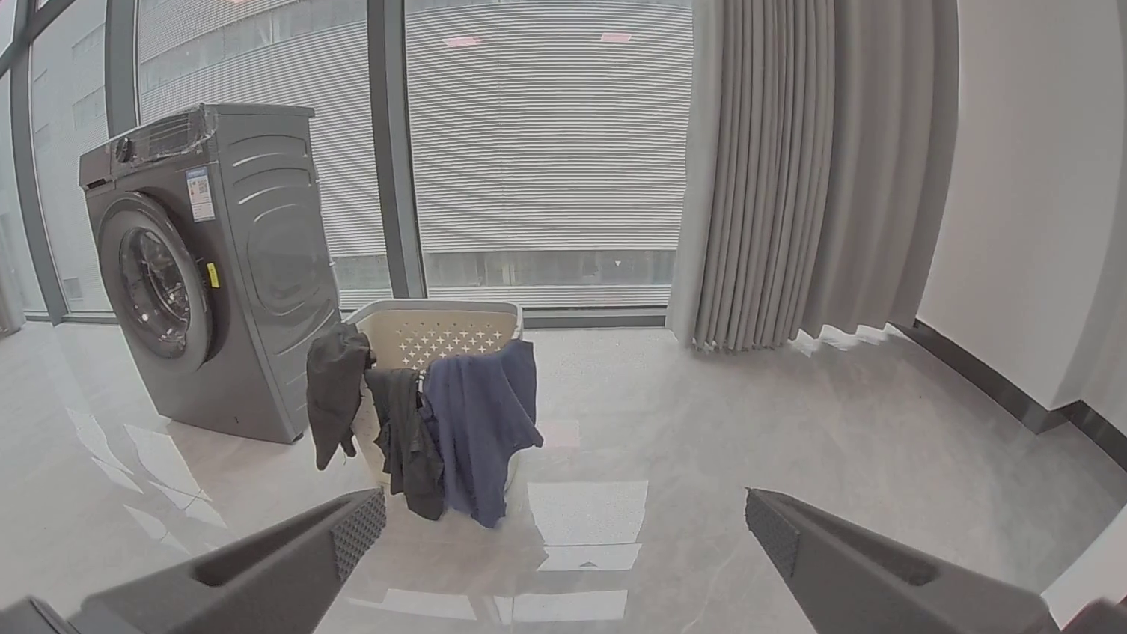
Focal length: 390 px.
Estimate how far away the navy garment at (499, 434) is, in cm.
67.0
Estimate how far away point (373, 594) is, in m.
0.533
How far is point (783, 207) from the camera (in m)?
1.112
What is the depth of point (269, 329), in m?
0.791
